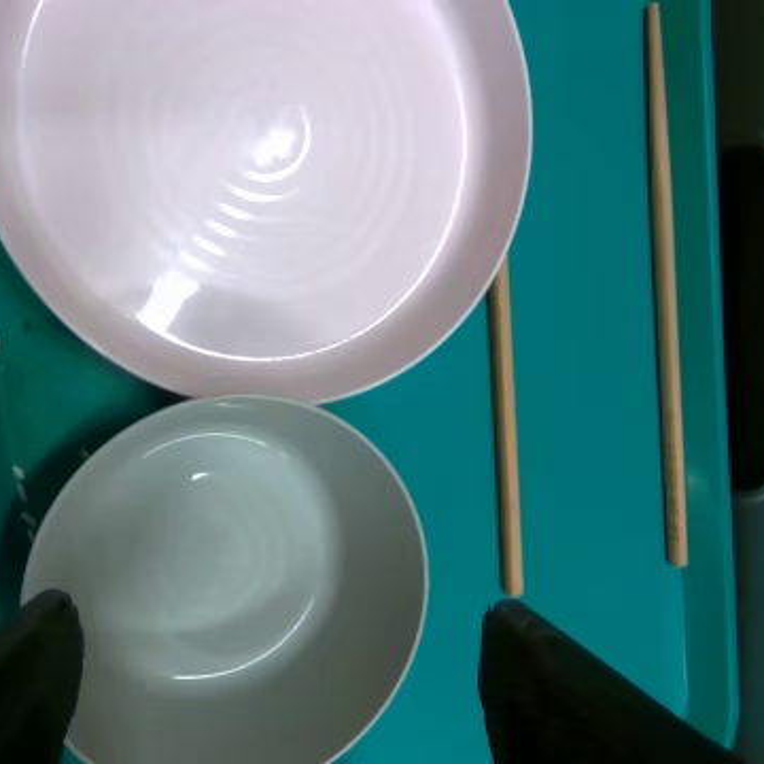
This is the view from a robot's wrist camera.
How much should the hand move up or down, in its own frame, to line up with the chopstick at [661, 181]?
In the gripper's own frame, the vertical correction needed to align with the chopstick at [661, 181] is 22 millimeters up.

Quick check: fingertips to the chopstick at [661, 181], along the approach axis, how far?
About 225 millimeters, forward only.

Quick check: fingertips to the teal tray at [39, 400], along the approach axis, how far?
About 129 millimeters, forward only.

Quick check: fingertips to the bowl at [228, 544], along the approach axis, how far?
About 123 millimeters, forward only.

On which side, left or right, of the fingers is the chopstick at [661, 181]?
Confirmed: right.

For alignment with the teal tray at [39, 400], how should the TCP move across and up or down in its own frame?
It's 79 millimeters left and 31 millimeters down in the gripper's frame.

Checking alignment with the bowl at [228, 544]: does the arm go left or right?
Left!

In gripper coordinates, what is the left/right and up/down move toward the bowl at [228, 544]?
The in-plane displacement from the gripper axis to the bowl at [228, 544] amounts to 19 millimeters left and 86 millimeters down.

